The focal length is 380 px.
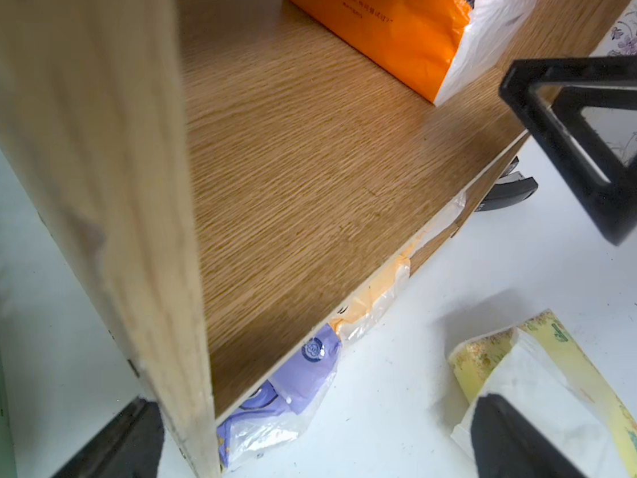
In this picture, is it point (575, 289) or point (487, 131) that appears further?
point (575, 289)

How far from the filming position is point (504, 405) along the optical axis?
0.091 metres

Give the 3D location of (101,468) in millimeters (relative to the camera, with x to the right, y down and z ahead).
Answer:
(-39, 38, 74)

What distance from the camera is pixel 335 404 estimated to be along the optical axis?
12.54 inches

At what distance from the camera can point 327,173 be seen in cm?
20.6

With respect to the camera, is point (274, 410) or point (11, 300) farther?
point (11, 300)

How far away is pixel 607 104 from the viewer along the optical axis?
152 mm

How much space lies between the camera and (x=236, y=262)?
17.1 cm

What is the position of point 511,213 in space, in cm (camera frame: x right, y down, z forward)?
(23.6, -3.1, 46.6)

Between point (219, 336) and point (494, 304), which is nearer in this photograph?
point (219, 336)

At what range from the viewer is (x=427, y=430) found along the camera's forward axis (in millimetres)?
321

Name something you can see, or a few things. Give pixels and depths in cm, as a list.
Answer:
- purple pack (301,375): 24.9 cm

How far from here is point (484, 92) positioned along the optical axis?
0.269 meters

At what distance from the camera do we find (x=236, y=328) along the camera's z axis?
0.514ft

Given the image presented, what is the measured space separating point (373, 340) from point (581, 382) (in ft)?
0.522

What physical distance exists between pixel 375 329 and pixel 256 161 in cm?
20.9

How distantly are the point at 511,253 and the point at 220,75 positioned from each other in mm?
359
